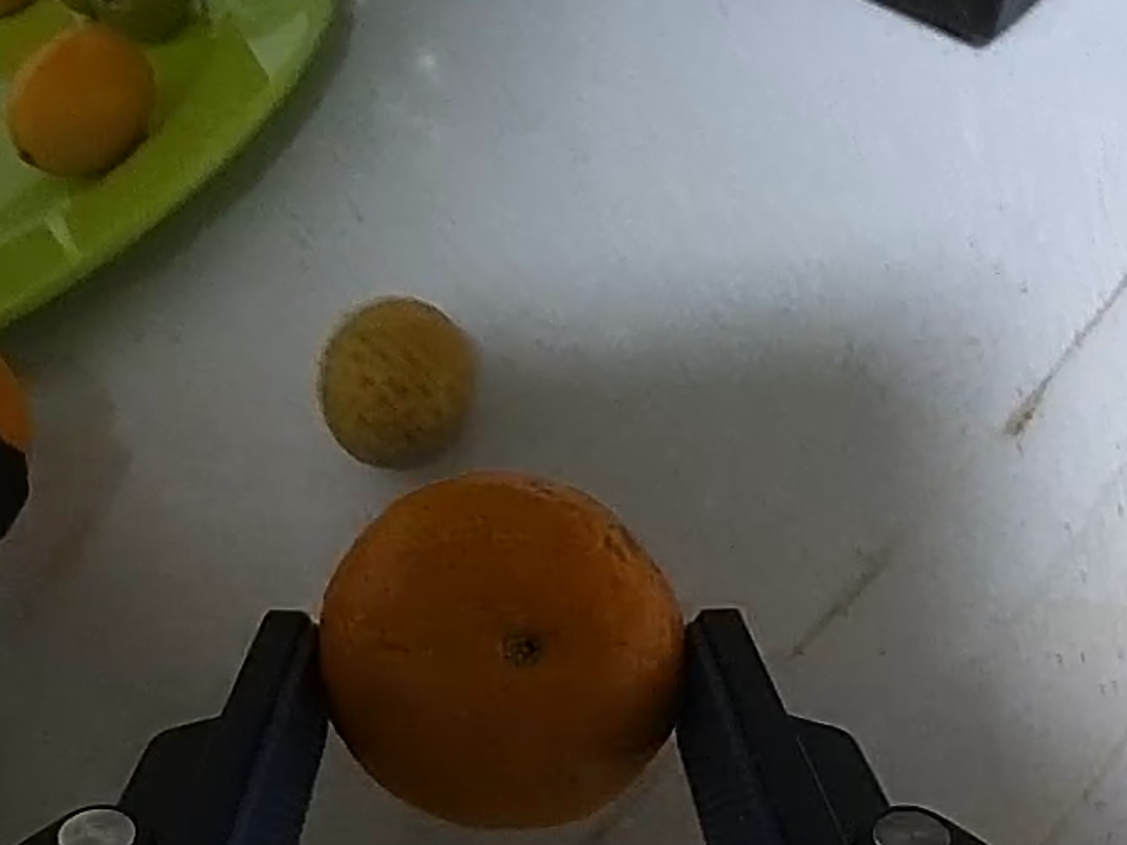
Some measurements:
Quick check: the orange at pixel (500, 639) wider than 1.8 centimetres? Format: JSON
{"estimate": true}
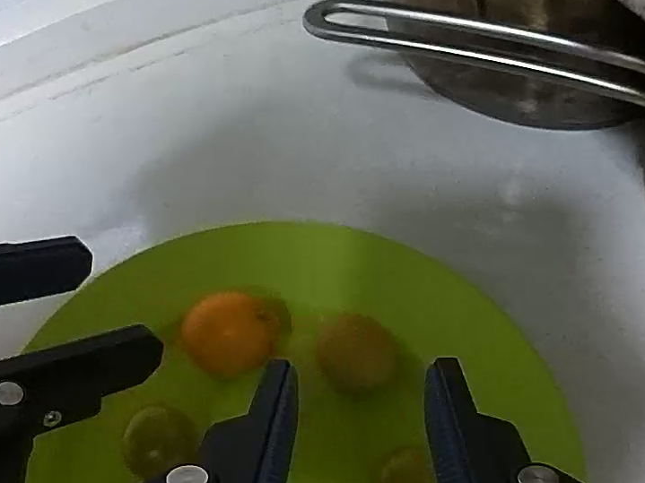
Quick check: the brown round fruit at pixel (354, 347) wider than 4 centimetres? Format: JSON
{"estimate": false}
